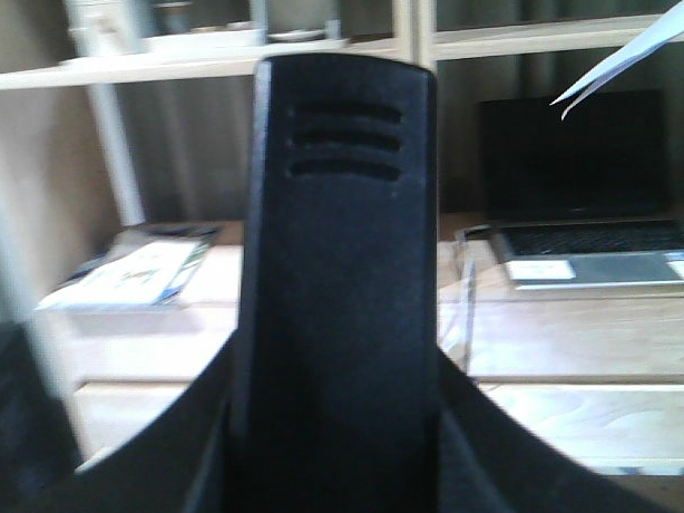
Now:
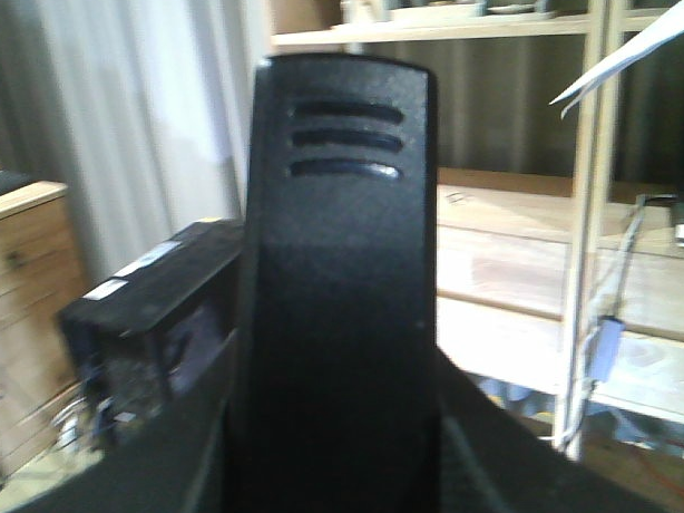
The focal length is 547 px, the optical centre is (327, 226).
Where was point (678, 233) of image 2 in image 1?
[512, 273]
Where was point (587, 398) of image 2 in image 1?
hidden
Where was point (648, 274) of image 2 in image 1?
[491, 322]
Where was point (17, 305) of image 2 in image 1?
out of view
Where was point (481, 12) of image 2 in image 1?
[263, 40]
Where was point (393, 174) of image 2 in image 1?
moved
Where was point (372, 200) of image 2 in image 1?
moved
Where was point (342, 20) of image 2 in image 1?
[76, 53]
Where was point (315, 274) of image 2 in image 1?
moved
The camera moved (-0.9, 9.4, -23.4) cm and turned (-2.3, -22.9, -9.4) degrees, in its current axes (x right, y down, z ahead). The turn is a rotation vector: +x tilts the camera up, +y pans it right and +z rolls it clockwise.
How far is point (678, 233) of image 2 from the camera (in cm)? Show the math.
Same point in image 1: (512, 273)
Lens distortion: small
Without the rotation = (512, 273) rotated by (2.3, 22.9, 9.4) degrees = (797, 318)
Parallax in x = 797 - 678 = 119 px
Pixels from centre = 797 - 327 = 470 px
Depth = (focal length * move right - pixels from centre * move ahead) / parallax = (547 * (-0.9) - 470 * (-23.4)) / 119 = (-492.3 - (-10998)) / 119 = 10505.7 / 119 = 88.3 cm
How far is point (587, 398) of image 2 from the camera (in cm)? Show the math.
Same point in image 1: hidden, so can't triangulate
Depth by eye ~ 104.0 cm
